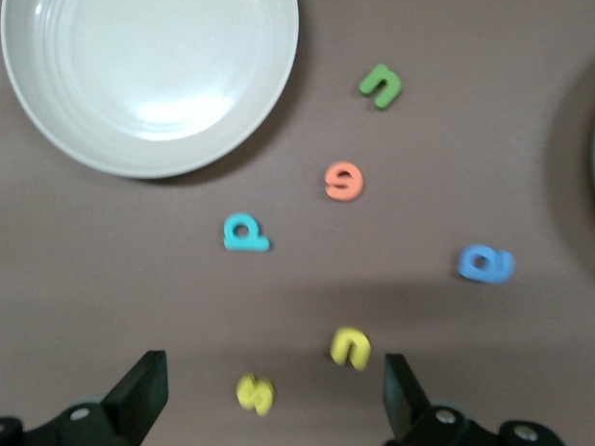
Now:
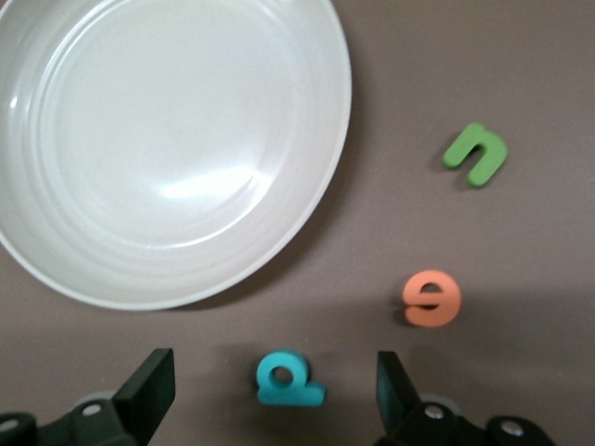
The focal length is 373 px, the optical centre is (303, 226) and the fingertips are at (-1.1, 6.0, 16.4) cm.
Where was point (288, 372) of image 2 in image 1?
[246, 228]
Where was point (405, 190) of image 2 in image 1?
[332, 108]
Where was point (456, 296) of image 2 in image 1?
[360, 181]
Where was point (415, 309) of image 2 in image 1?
[333, 187]
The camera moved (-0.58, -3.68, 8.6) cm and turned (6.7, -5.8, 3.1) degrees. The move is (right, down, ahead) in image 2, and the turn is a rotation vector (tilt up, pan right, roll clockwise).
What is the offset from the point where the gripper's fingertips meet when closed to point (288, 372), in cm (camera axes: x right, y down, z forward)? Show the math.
Match in image 1: (246, 228)
Lens distortion: small
With the camera's turn undone = (246, 228) rotated by (-6.7, 5.8, -3.1) degrees = (285, 274)
Parallax in y = 274 - 372 = -98 px
Pixels from centre = 274 - 226 = 48 px
Depth = (focal length · move down - pixels from centre · move ahead) / parallax = (373 · (-3.68) - 48 · 8.6) / (-98) = (-1372.64 - 412.8) / (-98) = -1785.44 / (-98) = 18.2 cm
Right of the camera = (x - centre x) · depth / focal length = (288 - 303) · 18.2 / 373 = -0.7 cm
Down from the camera = (y - centre y) · depth / focal length = (372 - 226) · 18.2 / 373 = 7.1 cm
Offset = (right, down, depth) - fingertips = (-0.7, 7.1, 18.2) - (-1.1, 6.0, 16.4) = (0.4, 1.1, 1.8) cm
Between the fingers? no
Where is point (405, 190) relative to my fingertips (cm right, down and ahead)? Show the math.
Match in image 1: (332, 108)
Lens distortion: small
With the camera's turn undone = (332, 108) rotated by (-6.7, 5.8, -3.1) degrees = (364, 151)
Parallax in x = 364 - 405 = -41 px
Pixels from centre = 364 - 303 = 61 px
Depth = (focal length · move right - pixels from centre · move ahead) / parallax = (373 · (-0.58) - 61 · 8.6) / (-41) = (-216.34 - 524.6) / (-41) = -740.94 / (-41) = 18.1 cm
Right of the camera = (x - centre x) · depth / focal length = (405 - 303) · 18.1 / 373 = 4.9 cm
Down from the camera = (y - centre y) · depth / focal length = (190 - 226) · 18.1 / 373 = -1.7 cm
Offset = (right, down, depth) - fingertips = (4.9, -1.7, 18.1) - (-1.1, 6.0, 16.4) = (6.0, -7.7, 1.7) cm
Between the fingers? no
